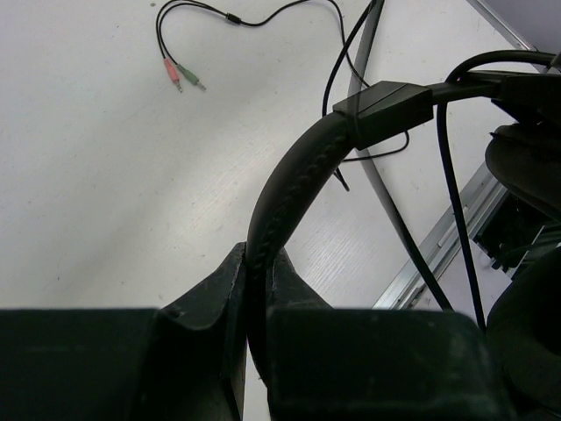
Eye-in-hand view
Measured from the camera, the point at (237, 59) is 46 cm away.
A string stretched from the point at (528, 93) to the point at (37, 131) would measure 46 cm.
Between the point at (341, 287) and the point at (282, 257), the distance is 34 cm.
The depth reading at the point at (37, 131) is 40 cm.
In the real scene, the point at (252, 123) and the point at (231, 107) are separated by 3 cm, point to point.
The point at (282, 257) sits 12 cm from the camera.
